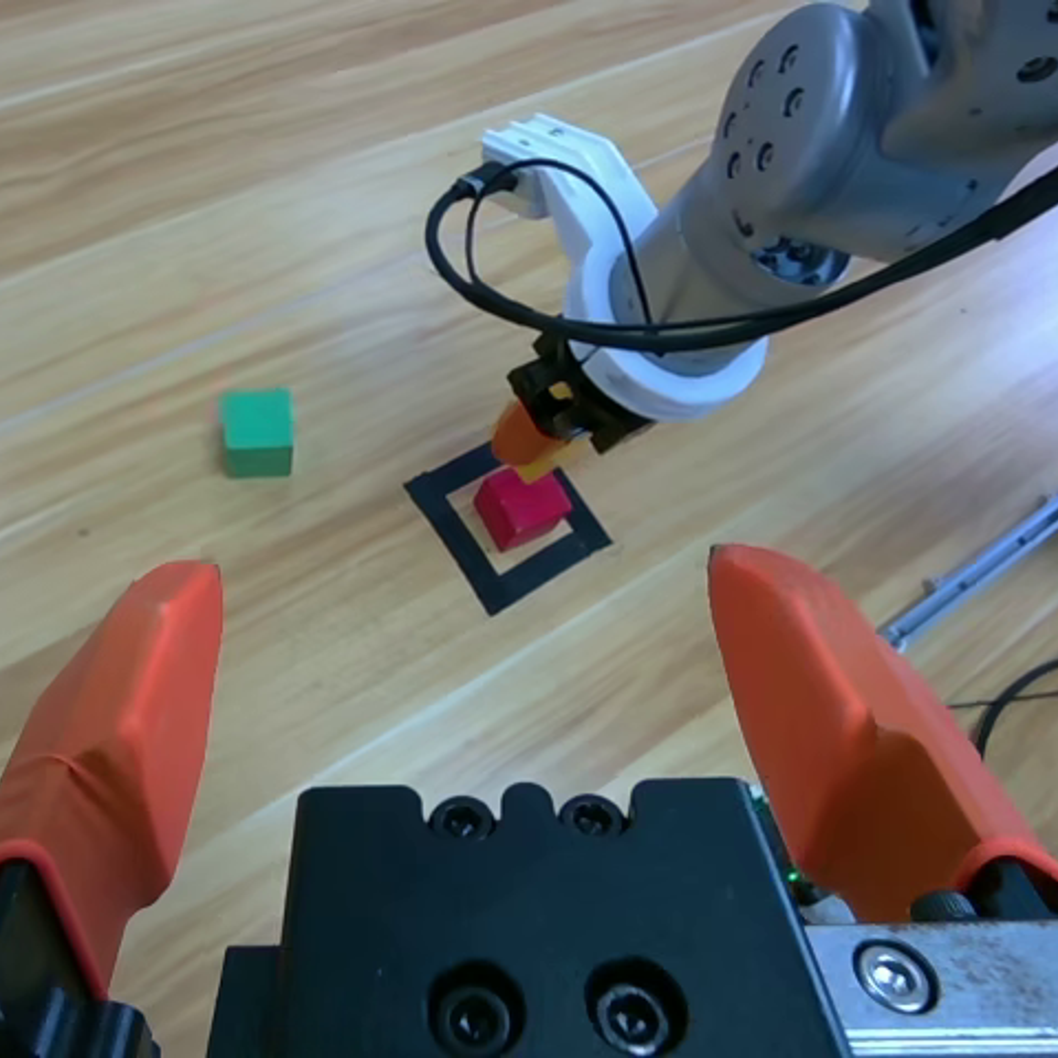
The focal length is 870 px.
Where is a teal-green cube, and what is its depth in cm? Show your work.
Pixel: (256, 417)
Endpoints: (256, 391), (256, 477)
Size in pixels = 477 - 391 = 86 px
Physical size ≈ 5.3 cm
Distance = focal length · physical size / size in pixels = 870 · 5.3 / 86 = 53.6 cm
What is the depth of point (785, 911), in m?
0.070
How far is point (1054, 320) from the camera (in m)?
0.722
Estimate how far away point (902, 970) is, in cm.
6.9
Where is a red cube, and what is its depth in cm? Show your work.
Pixel: (516, 508)
Endpoints: (482, 521), (559, 483)
Size in pixels = √((559 - 482)² + (521 - 483)²) = 86 px
Physical size ≈ 5.4 cm
Distance = focal length · physical size / size in pixels = 870 · 5.4 / 86 = 54.6 cm
